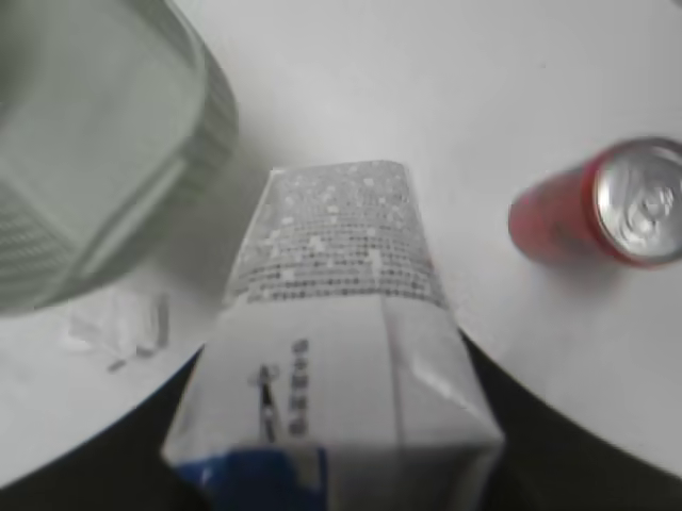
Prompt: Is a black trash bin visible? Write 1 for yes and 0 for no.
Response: 0

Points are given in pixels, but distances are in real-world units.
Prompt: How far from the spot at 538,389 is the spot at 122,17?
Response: 364 mm

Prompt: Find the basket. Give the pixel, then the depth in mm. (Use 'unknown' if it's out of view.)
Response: 97,149, 341 mm

